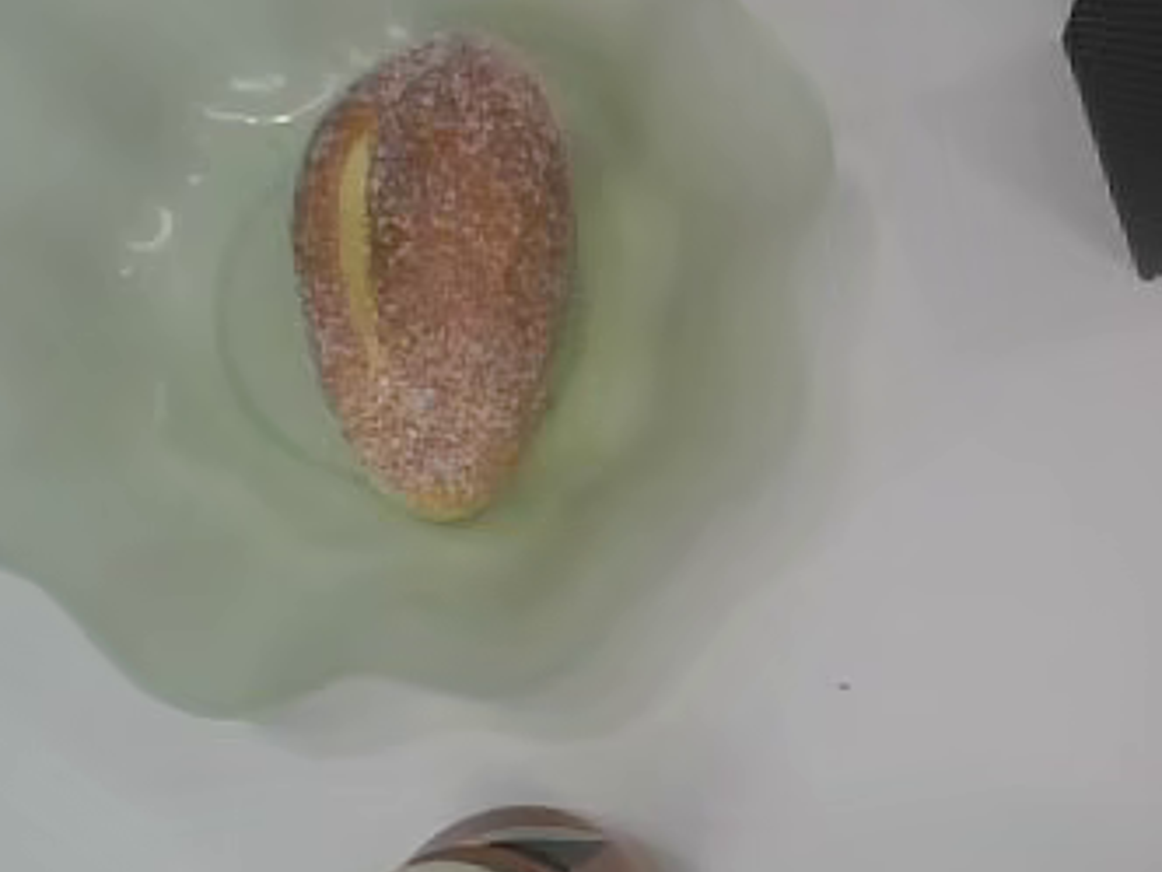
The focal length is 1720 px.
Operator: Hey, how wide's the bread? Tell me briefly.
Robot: 59 millimetres or so.
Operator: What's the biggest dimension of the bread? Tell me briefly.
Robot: Around 111 millimetres, longest side.
